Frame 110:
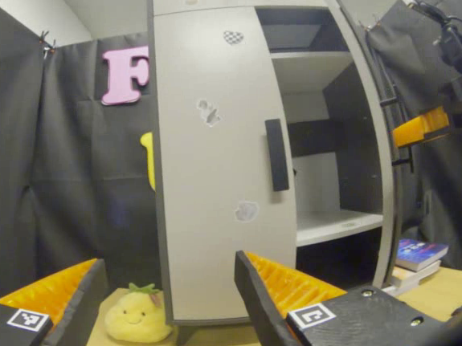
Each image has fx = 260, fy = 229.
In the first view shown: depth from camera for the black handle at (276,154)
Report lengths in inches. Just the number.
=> 18.6
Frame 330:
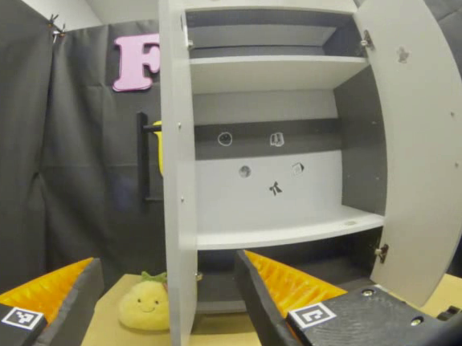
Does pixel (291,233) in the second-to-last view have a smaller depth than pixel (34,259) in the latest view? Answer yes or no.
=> Yes.
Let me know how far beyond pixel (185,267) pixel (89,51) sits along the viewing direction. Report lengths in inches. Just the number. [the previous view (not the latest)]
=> 19.0
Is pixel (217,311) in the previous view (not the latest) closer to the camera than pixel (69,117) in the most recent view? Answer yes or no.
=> Yes.
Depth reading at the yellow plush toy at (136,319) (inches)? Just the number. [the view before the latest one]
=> 22.1
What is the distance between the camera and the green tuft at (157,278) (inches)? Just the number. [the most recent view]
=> 27.8
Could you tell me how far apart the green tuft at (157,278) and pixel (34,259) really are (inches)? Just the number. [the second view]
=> 23.7
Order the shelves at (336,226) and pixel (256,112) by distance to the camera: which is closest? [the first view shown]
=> pixel (256,112)
